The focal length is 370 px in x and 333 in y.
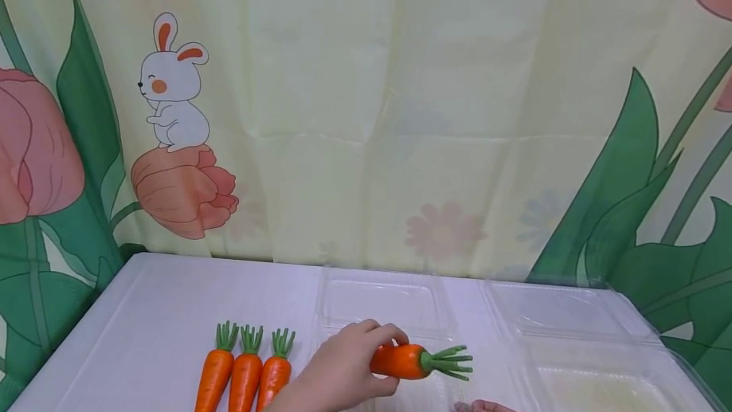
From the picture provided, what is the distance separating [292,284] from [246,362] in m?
0.196

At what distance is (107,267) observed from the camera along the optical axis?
679mm

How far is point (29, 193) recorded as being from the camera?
53.3cm

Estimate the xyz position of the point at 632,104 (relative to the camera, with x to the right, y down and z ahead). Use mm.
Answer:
(383, -165, 609)

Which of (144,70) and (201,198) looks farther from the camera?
(201,198)

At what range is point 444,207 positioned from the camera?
28.42 inches

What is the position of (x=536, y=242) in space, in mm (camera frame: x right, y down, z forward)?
(315, 75, 769)

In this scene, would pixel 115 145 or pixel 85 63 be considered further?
pixel 115 145

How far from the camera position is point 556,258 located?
0.783 m

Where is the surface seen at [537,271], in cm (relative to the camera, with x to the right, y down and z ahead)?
(33.2, 14.1, 80.6)

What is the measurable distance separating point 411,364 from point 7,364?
0.582m

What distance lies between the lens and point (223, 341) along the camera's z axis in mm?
585

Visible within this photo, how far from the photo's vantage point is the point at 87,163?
65.0cm

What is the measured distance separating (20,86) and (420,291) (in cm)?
77.3

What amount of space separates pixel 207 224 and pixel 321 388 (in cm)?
48.5

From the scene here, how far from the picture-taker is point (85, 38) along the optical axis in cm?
53.0

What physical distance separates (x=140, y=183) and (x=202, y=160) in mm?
131

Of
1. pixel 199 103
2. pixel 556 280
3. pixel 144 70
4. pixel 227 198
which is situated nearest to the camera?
pixel 144 70

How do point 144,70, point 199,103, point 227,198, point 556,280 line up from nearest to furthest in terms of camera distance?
point 144,70 → point 199,103 → point 227,198 → point 556,280

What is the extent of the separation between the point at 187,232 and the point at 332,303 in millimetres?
342

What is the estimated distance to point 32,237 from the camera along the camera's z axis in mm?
538

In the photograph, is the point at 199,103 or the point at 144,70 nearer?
the point at 144,70

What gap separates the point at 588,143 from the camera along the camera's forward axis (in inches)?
25.81
